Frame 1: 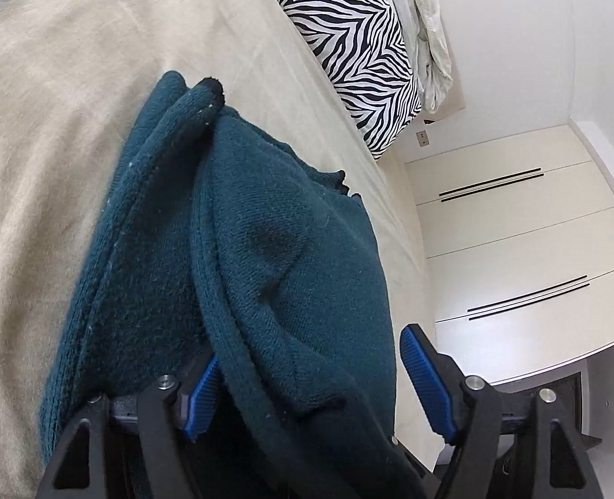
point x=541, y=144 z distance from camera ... 1720 millimeters
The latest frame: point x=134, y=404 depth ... 63 millimeters
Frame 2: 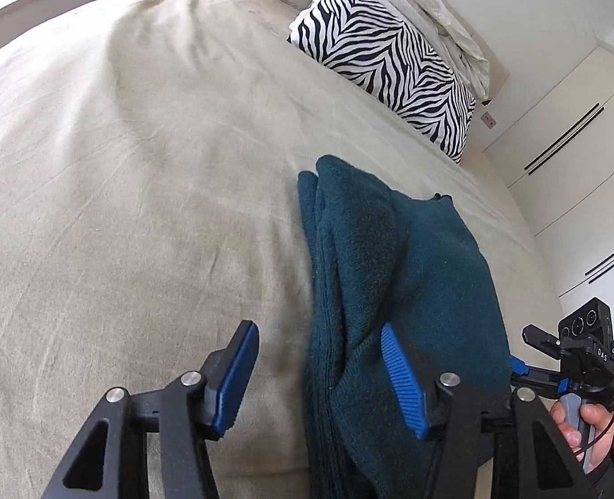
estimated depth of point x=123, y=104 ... 154 millimeters
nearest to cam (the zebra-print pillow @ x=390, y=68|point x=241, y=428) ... point x=241, y=428
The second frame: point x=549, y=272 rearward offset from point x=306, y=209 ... 623 millimeters
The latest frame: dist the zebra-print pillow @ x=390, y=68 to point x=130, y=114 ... 632 millimeters
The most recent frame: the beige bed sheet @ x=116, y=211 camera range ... 120 millimeters
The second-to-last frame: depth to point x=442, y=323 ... 1760 millimeters
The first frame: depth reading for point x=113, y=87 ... 93 millimeters
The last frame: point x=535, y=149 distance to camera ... 1591 millimeters
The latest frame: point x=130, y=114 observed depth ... 154 millimeters
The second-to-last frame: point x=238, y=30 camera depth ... 211 millimeters
